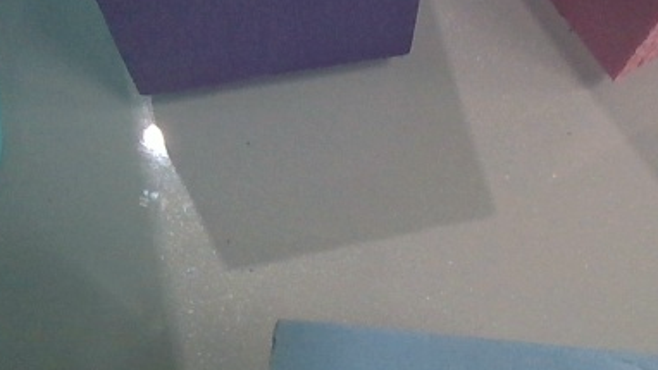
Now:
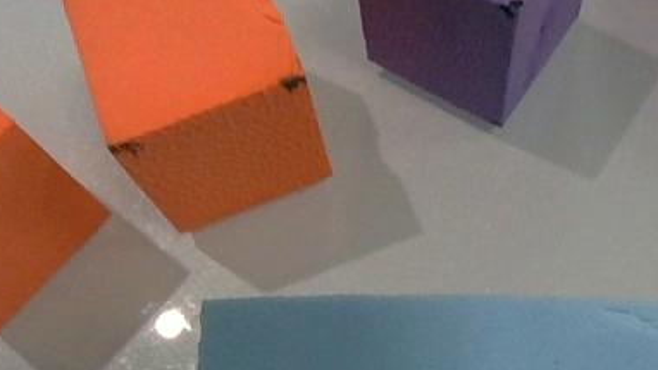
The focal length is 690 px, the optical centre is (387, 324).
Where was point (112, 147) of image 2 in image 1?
out of view
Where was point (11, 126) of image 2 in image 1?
out of view
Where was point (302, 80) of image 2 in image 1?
out of view
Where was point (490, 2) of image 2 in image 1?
out of view
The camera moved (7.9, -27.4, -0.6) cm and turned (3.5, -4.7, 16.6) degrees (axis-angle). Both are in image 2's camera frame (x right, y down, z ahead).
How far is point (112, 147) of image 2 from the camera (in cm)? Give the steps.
Same point in image 1: out of view, so can't triangulate
Estimated depth ~ 18.8 cm
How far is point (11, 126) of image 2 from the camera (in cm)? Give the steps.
Same point in image 1: out of view, so can't triangulate
Estimated depth ~ 19.3 cm
